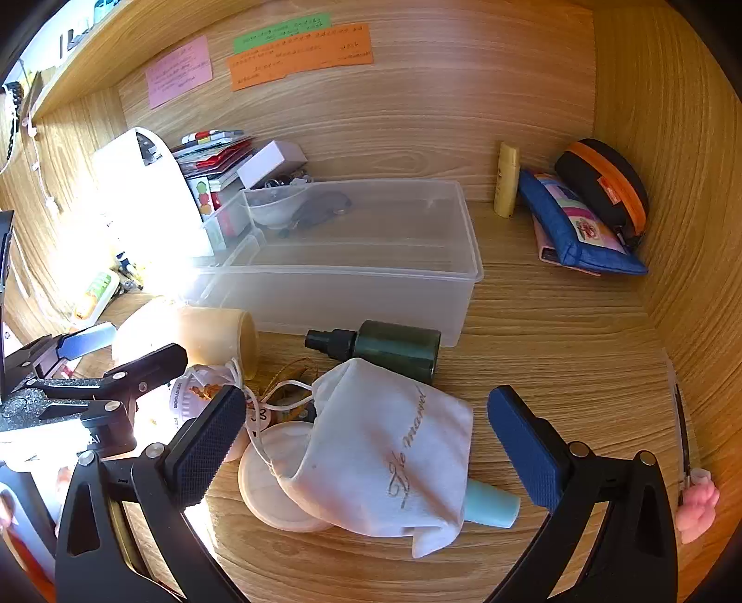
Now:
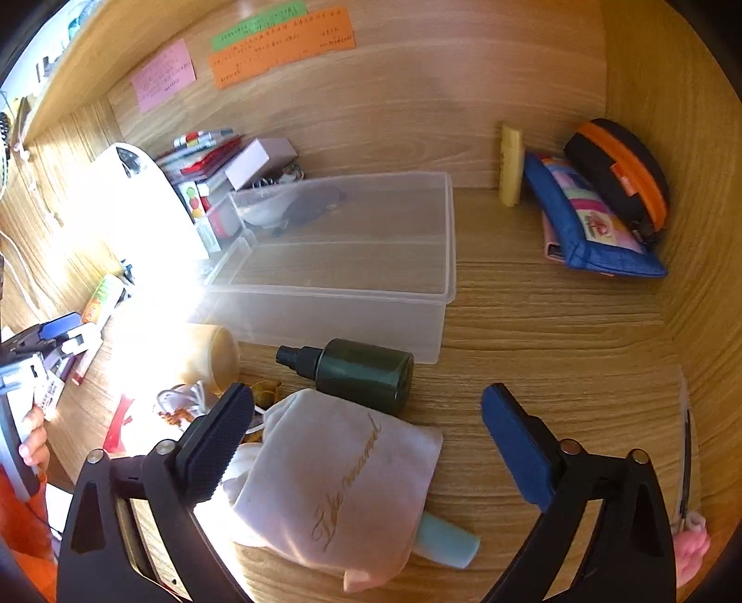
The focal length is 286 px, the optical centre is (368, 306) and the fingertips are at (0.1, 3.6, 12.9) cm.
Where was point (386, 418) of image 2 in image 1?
[427, 387]
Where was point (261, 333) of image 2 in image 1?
[283, 320]
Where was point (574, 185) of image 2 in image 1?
[564, 196]
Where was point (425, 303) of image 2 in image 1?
[456, 280]
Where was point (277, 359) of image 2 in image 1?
[306, 343]
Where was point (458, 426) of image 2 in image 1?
[483, 400]
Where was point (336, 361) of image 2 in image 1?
[369, 341]
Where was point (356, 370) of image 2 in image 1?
[390, 348]
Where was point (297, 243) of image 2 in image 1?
[305, 243]
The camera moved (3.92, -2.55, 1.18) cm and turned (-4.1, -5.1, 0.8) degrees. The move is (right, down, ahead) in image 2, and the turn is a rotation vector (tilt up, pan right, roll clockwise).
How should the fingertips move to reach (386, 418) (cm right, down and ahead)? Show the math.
Match in image 1: (427, 387)
Lens distortion: small
Corrected for the turn = (427, 387) rotated by (4.1, 5.1, -0.8) degrees = (454, 366)
Disparity in x = 454 − 386 = 68 px
Pixels from centre = 454 − 368 = 86 px
Depth = (focal length × move right − pixels from centre × move ahead) ÷ disparity = (286 × 3.92 − 86 × 1.18) ÷ 68 = (1121.12 − 101.48) ÷ 68 = 1019.64 ÷ 68 = 15.0 cm
Right of the camera ≈ 1.0 cm
Down from the camera ≈ 6.2 cm
Offset = (right, down, depth) − fingertips = (1.0, 6.2, 15.0) − (0.1, 3.6, 12.9) = (0.9, 2.6, 2.1) cm
Would closing now pinch that exact spot? no
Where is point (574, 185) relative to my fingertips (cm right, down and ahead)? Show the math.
Match in image 1: (564, 196)
Lens distortion: too large to triangulate
Depth by eye ≈ 20.6 cm
Right of the camera ≈ 20.1 cm
Down from the camera ≈ -11.8 cm
Offset = (right, down, depth) − fingertips = (20.1, -11.8, 20.6) − (0.1, 3.6, 12.9) = (20.0, -15.4, 7.7) cm
Would closing now pinch that exact spot? no
